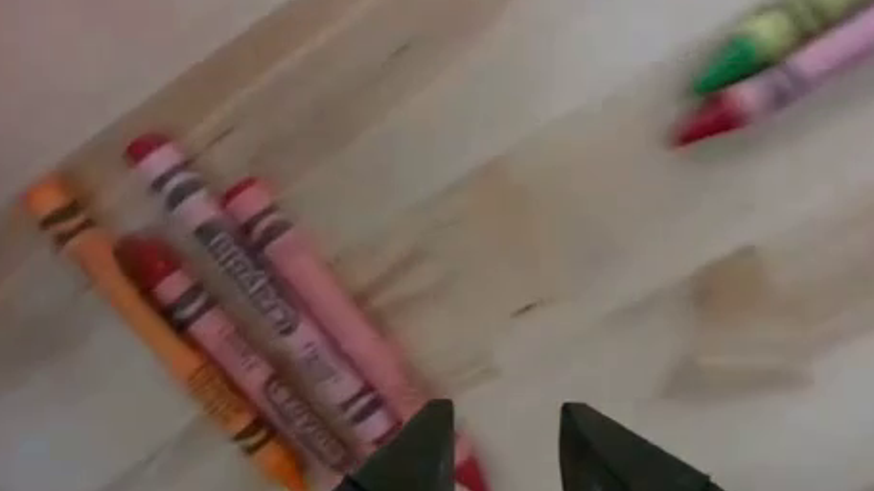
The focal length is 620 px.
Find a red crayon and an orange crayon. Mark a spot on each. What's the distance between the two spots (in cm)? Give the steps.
Red crayon: pixel (276, 238), depth: about 13.2 cm
Orange crayon: pixel (85, 240), depth: about 13.3 cm
Offset across the image: about 4.2 cm
Depth offset = 13.3 - 13.2 = 0.1 cm
Straight-line distance = sqrt(offset across the image^2 + depth offset^2) = sqrt(4.2^2 + 0.1^2) = 4.2 cm
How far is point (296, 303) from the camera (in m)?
0.136
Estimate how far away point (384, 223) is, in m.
0.134
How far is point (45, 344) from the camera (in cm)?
14.5
